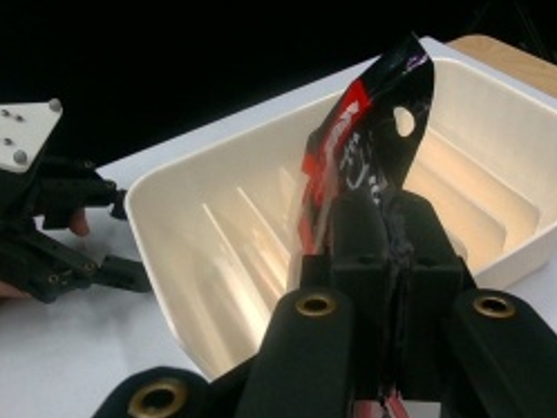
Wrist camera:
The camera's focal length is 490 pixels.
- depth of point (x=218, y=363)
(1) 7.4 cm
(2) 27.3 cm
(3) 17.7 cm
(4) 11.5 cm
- (2) 27.3 cm
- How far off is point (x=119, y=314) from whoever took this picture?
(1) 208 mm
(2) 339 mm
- (2) 339 mm
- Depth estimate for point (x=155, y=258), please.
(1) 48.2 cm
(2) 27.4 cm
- (2) 27.4 cm
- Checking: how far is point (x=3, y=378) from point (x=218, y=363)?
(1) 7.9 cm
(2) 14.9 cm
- (2) 14.9 cm
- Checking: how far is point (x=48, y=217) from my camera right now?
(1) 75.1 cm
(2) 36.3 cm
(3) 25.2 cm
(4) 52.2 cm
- (2) 36.3 cm
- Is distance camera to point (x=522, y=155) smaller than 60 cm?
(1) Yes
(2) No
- (1) Yes
